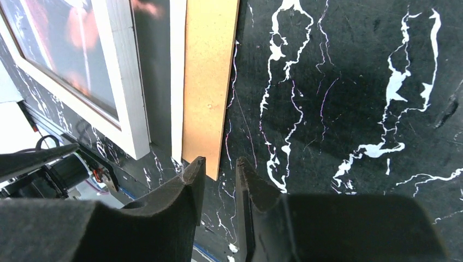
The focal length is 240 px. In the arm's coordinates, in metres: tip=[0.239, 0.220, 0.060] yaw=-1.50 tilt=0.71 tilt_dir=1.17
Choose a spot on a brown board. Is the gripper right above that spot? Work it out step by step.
Brown board: at (211, 13)
Where the gripper would land: (258, 129)
Offset right in the image ≈ -0.036 m
Offset up in the image ≈ 0.078 m
Image right, in the arm's axes = (cos(yaw), sin(yaw)) = (cos(-1.50), sin(-1.50)) = (0.071, -0.997)
Image up, in the arm's axes = (-sin(yaw), cos(yaw)) = (0.997, 0.071)
Move = offset right · image right + offset up · image up = -0.036 · (0.071, -0.997) + 0.078 · (0.997, 0.071) = (0.075, 0.041) m
New position = tip + move = (0.239, 0.220) + (0.075, 0.041) = (0.314, 0.261) m
Length of the move = √(0.075² + 0.041²) = 0.085 m
Lined up (within 0.02 m)? 0.085 ≥ 0.02, so no
